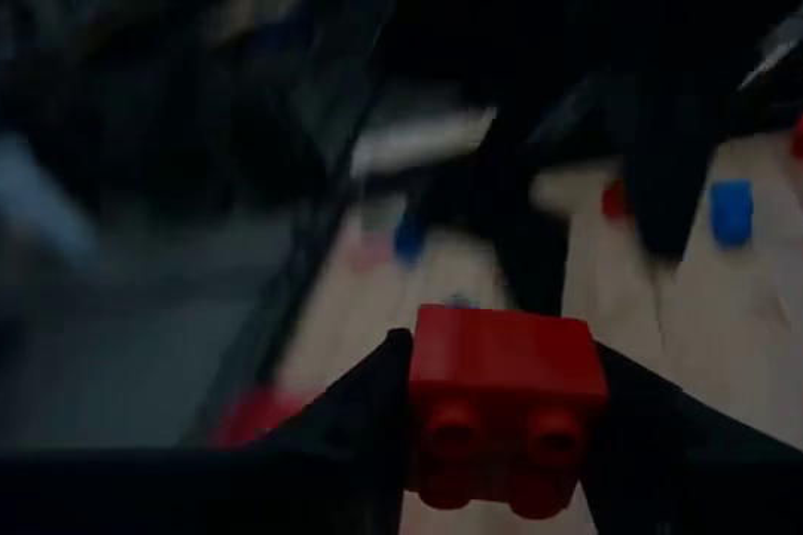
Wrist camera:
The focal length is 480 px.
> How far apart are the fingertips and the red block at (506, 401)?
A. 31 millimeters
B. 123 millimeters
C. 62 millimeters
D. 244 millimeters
A
